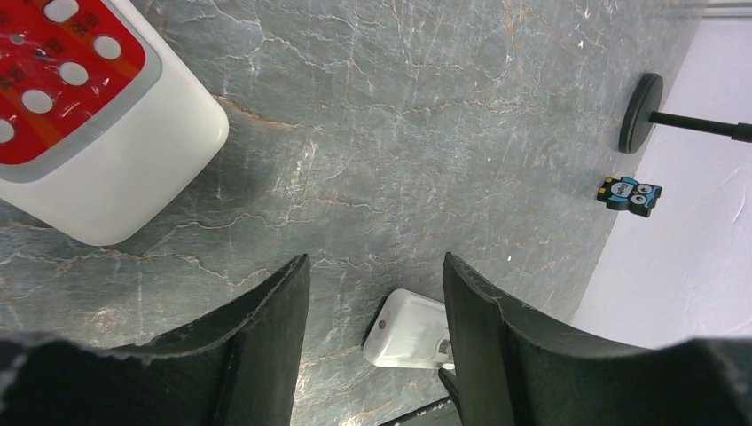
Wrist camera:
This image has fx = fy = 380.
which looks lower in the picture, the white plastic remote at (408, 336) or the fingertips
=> the white plastic remote at (408, 336)
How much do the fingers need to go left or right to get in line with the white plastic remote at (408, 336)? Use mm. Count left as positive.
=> -19
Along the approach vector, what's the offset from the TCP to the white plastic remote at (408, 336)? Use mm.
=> 14
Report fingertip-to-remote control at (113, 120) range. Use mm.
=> 95
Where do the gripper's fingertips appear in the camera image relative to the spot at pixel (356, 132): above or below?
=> below
